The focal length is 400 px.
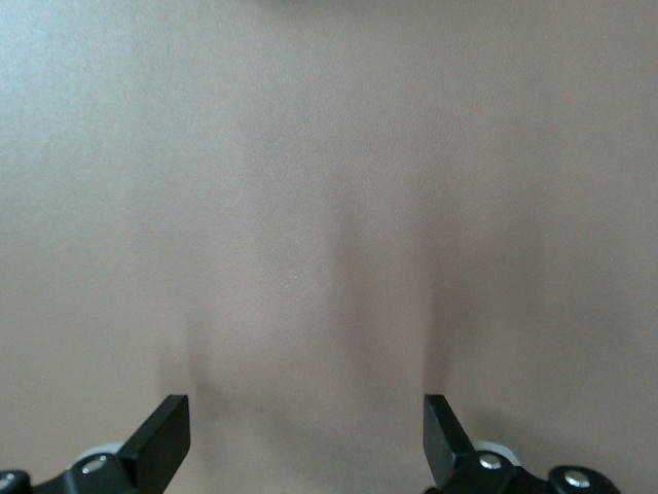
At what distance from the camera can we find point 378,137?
0.451 ft

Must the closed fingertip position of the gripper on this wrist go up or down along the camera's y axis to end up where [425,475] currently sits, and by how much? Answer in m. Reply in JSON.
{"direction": "down", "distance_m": 0.021}

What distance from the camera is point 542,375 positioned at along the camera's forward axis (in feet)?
0.46

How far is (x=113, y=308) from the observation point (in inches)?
5.90

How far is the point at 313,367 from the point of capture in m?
0.15

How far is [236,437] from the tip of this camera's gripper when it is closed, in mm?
30

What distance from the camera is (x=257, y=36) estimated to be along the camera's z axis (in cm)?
13.7

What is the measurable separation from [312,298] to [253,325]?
0.079 ft

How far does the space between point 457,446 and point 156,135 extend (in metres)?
0.14

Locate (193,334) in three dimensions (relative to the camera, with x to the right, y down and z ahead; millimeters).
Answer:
(-52, 31, 148)

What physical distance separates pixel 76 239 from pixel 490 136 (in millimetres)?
155

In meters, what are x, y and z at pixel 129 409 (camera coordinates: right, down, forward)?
(-0.079, 0.061, 0.153)

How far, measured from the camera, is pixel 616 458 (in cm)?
14.1

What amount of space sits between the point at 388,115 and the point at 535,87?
0.05 meters

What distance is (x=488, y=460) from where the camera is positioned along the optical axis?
103mm

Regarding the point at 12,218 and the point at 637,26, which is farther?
the point at 12,218

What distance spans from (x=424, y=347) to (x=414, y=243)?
3.8 centimetres

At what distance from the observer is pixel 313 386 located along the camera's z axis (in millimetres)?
147

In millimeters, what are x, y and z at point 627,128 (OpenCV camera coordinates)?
(98, -41, 131)

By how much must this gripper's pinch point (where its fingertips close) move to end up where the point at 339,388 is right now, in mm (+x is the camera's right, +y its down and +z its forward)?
(13, -12, -18)

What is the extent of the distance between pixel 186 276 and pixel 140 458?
6.0 cm

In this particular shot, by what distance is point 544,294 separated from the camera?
139 mm

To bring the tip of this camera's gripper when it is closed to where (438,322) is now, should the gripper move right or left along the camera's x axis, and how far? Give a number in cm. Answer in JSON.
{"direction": "right", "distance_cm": 4.8}
